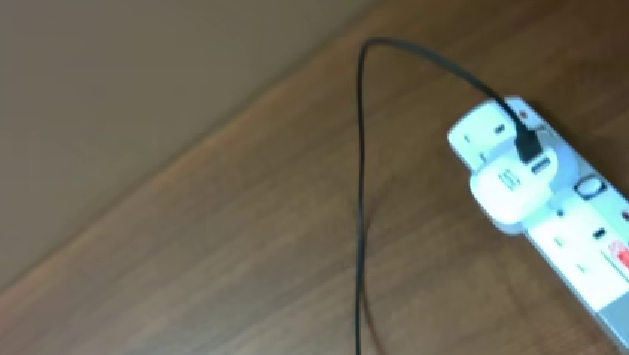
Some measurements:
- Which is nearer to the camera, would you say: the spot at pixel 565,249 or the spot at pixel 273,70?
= spot at pixel 565,249
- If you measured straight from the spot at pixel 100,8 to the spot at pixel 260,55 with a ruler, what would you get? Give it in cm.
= 15.5
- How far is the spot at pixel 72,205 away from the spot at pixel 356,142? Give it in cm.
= 34.0
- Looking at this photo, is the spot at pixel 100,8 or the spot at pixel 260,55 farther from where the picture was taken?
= spot at pixel 260,55
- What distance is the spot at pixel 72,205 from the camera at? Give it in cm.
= 56.5
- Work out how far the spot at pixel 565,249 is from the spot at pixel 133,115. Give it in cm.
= 41.7
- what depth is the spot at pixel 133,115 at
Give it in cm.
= 50.7
